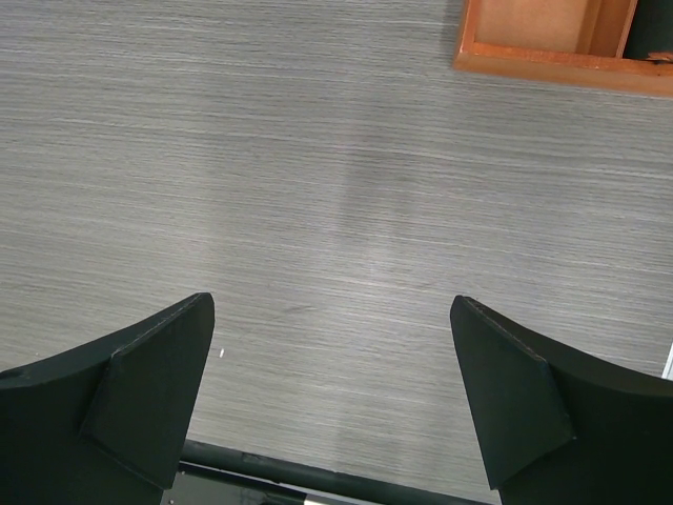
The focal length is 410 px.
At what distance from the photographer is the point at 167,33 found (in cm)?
31.7

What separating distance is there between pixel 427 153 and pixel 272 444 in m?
0.29

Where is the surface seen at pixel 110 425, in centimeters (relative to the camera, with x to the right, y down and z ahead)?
(-4.6, 3.5, 8.3)

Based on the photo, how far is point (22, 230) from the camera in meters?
0.37

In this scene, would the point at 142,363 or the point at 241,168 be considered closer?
the point at 142,363

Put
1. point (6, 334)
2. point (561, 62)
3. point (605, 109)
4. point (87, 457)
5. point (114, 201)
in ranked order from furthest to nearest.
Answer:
point (6, 334), point (114, 201), point (605, 109), point (561, 62), point (87, 457)

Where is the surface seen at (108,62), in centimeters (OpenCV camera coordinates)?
(-18.5, -15.3, 32.9)

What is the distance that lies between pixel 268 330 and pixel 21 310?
0.807 feet

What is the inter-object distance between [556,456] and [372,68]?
0.28 meters

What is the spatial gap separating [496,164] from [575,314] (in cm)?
13.0

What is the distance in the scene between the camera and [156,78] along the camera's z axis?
0.33m

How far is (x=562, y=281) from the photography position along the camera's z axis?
12.19 inches

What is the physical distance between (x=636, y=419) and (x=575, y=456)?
0.02 meters

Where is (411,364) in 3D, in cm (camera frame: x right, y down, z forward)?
(6.1, 9.3, 34.1)

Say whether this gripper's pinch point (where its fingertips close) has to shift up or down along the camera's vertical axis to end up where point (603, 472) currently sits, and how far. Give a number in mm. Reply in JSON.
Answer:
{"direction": "down", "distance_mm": 18}

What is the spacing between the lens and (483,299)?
32.1cm

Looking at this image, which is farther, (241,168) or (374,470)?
(374,470)

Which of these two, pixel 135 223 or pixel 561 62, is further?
pixel 135 223

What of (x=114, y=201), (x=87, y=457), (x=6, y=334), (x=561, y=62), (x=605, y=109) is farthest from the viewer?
(x=6, y=334)

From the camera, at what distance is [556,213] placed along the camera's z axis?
0.985 ft

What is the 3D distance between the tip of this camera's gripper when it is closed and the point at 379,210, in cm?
18.1

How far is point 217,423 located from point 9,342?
0.725 feet

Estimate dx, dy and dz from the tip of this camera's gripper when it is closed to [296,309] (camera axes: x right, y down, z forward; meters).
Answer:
(-0.033, 0.031, 0.197)

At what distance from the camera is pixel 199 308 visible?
0.13 metres

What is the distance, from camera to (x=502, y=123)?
294 millimetres

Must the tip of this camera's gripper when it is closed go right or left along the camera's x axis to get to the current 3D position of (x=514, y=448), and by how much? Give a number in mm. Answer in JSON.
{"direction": "right", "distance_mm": 44}

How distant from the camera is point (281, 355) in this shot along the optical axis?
35.7 cm
